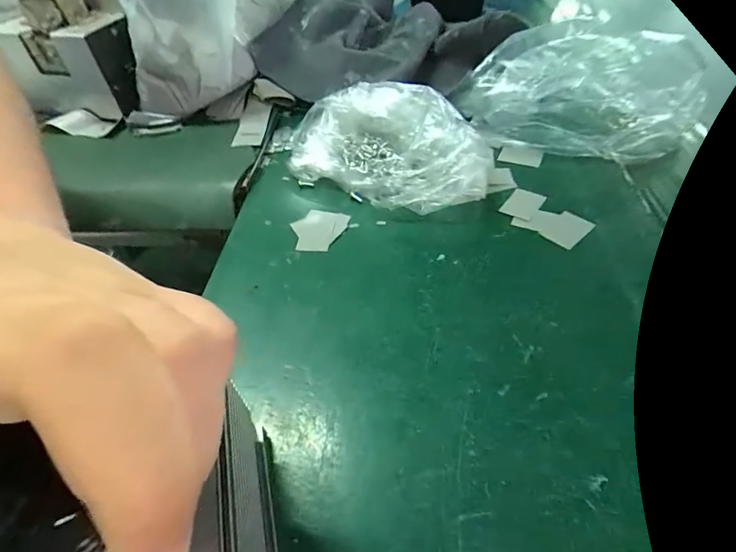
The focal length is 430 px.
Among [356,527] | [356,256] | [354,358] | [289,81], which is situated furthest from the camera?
[289,81]

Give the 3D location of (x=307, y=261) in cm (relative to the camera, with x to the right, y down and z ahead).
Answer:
(-3.9, -1.0, 27.6)

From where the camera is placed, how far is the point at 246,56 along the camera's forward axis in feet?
1.365

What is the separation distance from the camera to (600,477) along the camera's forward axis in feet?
0.575

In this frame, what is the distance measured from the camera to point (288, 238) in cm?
29.1

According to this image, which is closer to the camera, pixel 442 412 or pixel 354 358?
pixel 442 412

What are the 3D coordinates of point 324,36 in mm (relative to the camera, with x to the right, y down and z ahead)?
(-46, -253, 449)

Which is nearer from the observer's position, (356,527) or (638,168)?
(356,527)

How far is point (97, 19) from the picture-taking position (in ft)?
1.261

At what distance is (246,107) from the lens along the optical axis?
407 mm

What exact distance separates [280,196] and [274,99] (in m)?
0.140

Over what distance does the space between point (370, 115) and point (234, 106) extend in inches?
5.85

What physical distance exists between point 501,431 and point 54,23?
0.480m

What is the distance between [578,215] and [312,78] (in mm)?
281

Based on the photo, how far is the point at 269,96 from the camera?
0.413m

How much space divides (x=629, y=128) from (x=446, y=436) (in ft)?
0.919

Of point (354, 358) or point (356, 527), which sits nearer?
point (356, 527)

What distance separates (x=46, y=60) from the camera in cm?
38.8

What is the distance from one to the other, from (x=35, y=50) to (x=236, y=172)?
234 millimetres

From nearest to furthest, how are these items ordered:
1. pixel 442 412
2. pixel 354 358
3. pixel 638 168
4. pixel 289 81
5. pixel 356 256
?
pixel 442 412 < pixel 354 358 < pixel 356 256 < pixel 638 168 < pixel 289 81

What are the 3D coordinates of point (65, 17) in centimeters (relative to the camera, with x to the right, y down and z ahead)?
(-26.7, -22.9, 37.7)

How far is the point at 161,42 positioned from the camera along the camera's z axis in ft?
1.191

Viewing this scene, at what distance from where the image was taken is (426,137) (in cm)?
30.8
